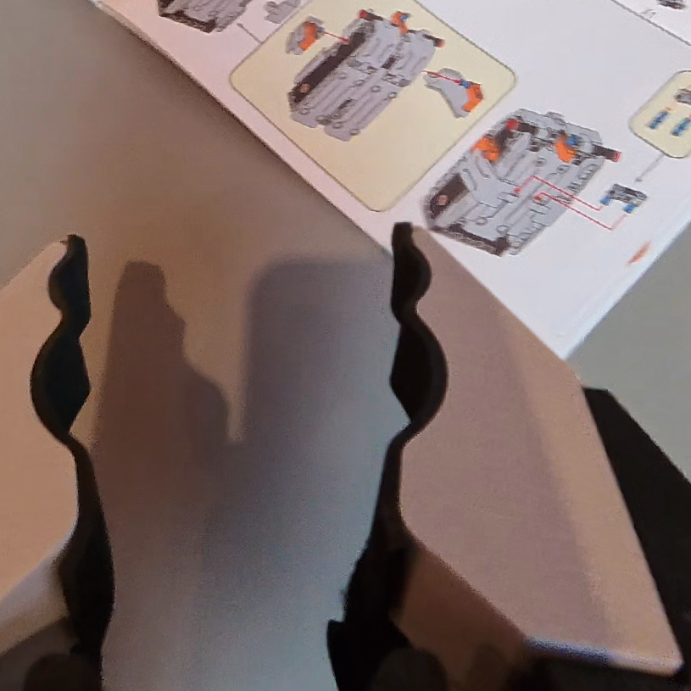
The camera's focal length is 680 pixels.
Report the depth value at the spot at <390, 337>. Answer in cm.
I'd say 18.8 cm.
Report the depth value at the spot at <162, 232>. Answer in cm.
I'd say 19.7 cm.
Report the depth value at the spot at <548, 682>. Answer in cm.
I'd say 6.6 cm.
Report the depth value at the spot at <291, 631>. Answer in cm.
I'd say 17.2 cm.
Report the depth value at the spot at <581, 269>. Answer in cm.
I'd say 18.9 cm.
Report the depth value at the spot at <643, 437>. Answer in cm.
I'd say 9.2 cm.
